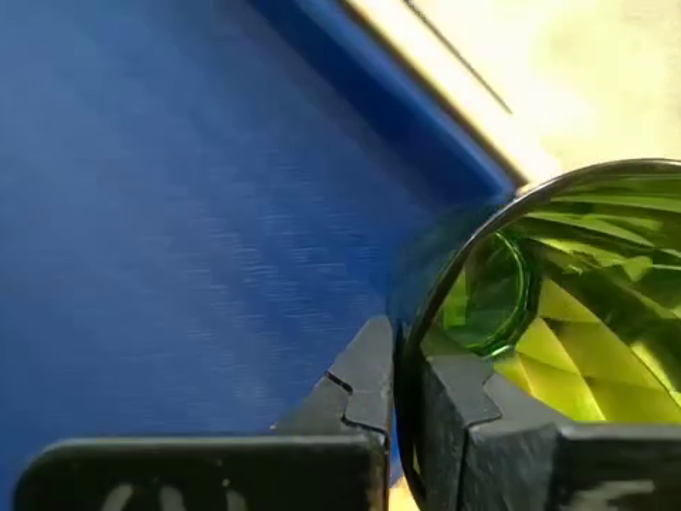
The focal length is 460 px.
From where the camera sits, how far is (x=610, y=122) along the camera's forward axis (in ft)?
3.719

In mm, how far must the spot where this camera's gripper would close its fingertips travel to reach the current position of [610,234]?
67

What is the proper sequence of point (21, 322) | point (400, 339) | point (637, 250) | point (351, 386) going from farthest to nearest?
point (21, 322) > point (637, 250) > point (400, 339) > point (351, 386)

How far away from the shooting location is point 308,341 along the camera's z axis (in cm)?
23.7

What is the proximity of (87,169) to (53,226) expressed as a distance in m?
0.032

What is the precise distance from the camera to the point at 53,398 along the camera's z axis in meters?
0.226

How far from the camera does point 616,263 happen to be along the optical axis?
12.7 cm

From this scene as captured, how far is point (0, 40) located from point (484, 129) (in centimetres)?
23.1

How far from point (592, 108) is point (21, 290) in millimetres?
1255

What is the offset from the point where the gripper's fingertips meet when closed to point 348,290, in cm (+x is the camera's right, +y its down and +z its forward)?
(-1.0, -0.1, 12.9)

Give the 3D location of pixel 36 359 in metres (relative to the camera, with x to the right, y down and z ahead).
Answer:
(-0.146, 0.050, 0.224)

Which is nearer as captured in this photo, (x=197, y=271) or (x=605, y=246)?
(x=605, y=246)

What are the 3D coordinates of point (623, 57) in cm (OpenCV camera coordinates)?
(71.9, -50.3, 113.9)

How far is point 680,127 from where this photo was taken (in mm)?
1162

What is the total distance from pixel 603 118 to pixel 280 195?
3.859 ft

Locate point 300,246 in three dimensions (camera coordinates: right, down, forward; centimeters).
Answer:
(-2.0, -0.5, 23.4)

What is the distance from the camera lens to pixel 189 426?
0.232 m

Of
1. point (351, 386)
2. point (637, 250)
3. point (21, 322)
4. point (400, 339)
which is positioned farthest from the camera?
point (21, 322)

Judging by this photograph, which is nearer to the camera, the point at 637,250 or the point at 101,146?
the point at 637,250

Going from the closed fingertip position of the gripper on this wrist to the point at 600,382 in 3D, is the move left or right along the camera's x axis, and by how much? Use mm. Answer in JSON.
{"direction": "right", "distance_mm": 60}

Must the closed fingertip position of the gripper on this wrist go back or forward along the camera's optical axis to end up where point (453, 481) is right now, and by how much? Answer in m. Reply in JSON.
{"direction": "back", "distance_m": 0.043}

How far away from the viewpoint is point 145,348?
229 mm

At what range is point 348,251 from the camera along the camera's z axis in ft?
0.776

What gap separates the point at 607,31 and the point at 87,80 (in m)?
1.298

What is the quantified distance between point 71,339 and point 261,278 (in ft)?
0.313

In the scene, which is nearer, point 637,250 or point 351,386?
point 351,386

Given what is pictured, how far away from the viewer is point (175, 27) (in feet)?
0.736
